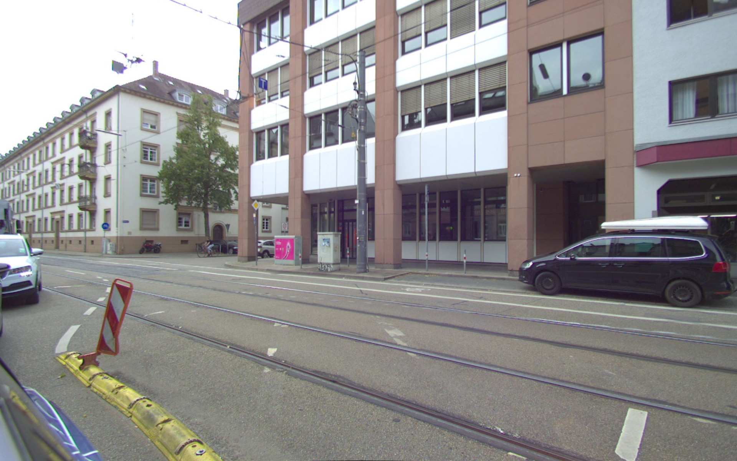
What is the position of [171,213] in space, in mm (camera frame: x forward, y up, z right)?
(39257, 1595, -19636)

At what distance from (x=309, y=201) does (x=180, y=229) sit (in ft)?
82.7

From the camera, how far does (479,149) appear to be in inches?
573

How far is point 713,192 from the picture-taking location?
13.3 m

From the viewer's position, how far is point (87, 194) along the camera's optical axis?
41.1 meters

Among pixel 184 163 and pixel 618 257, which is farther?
pixel 184 163

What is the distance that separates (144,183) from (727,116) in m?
41.7

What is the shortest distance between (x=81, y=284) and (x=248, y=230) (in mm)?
11301

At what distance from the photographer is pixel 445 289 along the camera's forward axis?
1195cm

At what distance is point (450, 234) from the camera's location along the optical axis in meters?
21.1

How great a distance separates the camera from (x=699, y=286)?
8666mm

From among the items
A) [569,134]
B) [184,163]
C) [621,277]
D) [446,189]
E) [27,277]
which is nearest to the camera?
[27,277]

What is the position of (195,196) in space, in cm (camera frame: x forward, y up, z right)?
(3370, 281, -1467)

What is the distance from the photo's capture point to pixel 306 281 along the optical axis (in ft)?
46.4

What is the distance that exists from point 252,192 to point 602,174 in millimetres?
18211

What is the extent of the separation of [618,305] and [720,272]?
85.5 inches

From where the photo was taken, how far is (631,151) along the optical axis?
11.5m

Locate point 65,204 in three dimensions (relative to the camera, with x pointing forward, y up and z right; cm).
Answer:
(4633, 292, -3599)

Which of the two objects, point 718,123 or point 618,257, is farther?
point 718,123

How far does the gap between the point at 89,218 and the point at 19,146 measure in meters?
37.6

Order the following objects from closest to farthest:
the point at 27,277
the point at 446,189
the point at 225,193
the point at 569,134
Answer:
the point at 27,277, the point at 569,134, the point at 446,189, the point at 225,193

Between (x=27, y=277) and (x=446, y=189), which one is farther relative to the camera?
(x=446, y=189)

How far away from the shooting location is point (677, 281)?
8.80 m
